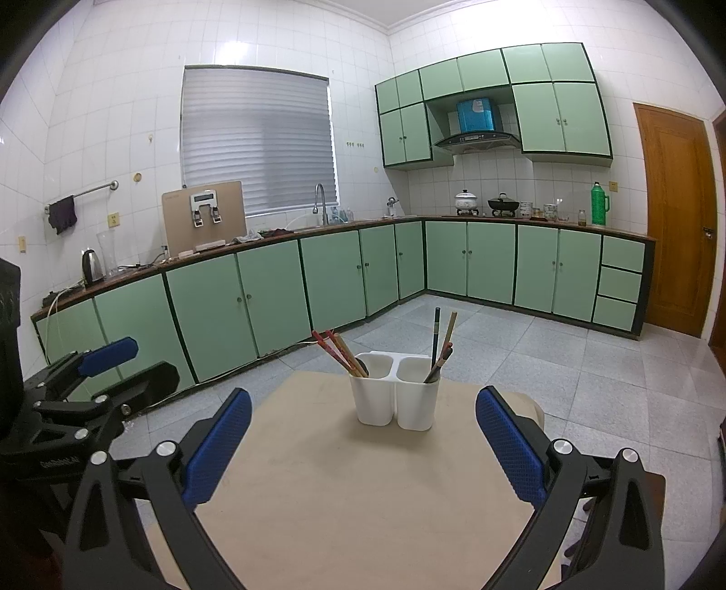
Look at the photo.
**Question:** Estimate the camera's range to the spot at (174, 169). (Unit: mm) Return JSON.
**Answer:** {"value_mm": 1407}

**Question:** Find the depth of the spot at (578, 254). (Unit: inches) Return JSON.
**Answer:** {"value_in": 61.4}

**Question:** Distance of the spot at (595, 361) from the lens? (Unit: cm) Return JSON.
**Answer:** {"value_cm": 125.3}

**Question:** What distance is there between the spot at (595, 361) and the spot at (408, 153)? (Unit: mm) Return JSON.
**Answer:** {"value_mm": 2450}

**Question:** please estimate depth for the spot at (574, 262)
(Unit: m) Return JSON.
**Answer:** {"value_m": 1.597}

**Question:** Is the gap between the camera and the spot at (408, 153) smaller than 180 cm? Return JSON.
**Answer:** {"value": false}

